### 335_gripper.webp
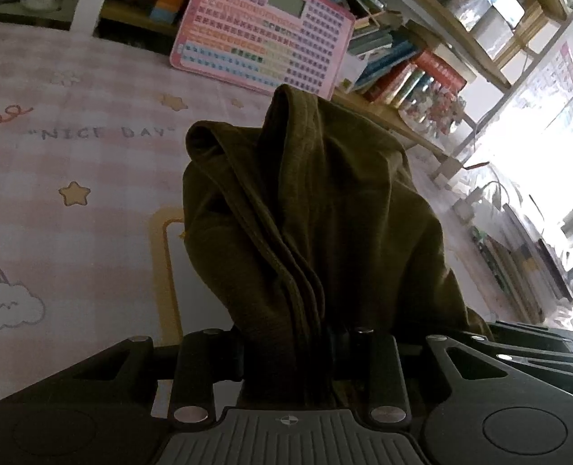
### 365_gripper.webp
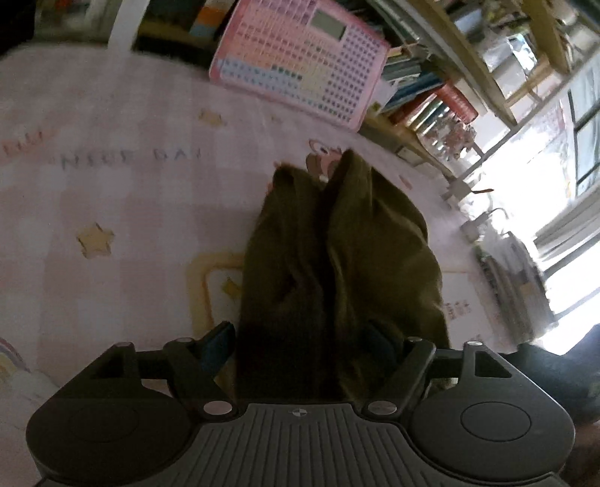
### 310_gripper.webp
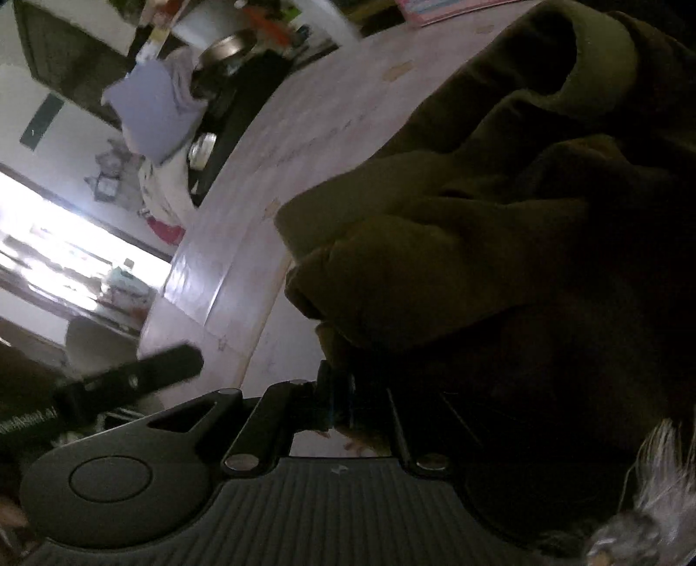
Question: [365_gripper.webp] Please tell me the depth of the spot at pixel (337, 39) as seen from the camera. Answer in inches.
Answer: 14.5 in

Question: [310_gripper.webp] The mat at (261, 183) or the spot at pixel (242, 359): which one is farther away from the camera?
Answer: the mat at (261, 183)

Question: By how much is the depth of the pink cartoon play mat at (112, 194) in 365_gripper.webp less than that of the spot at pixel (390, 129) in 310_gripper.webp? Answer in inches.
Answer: 4.6 in

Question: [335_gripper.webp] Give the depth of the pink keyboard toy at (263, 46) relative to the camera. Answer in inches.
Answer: 19.2 in

